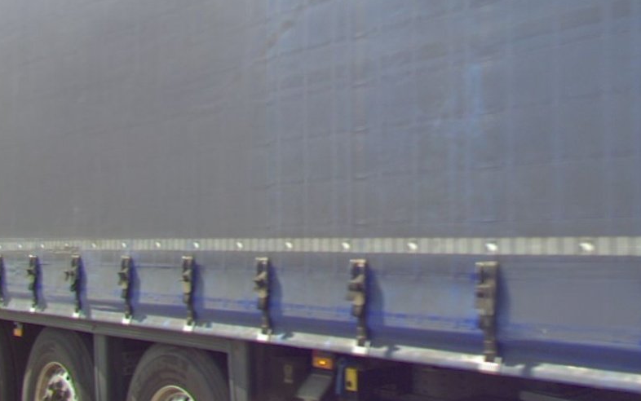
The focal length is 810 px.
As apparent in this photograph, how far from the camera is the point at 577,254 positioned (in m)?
2.17

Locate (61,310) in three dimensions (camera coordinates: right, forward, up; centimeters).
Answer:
(-139, 453, -58)

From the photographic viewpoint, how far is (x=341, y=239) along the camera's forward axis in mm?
2913

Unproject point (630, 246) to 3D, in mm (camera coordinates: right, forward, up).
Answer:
(813, 2059, -117)

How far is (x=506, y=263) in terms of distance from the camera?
2.34m

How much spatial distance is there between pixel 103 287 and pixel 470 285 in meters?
2.29

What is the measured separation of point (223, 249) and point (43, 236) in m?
1.77

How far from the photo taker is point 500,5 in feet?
7.91

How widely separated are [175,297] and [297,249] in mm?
887

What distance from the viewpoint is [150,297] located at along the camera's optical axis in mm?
3781

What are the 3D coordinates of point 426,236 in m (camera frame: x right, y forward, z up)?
(0.34, 2.60, -0.12)

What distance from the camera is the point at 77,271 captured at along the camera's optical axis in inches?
175

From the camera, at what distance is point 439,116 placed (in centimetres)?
259

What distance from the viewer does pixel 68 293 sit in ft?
14.8

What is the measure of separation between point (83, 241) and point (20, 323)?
3.61 ft

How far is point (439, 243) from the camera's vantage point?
2.56 metres
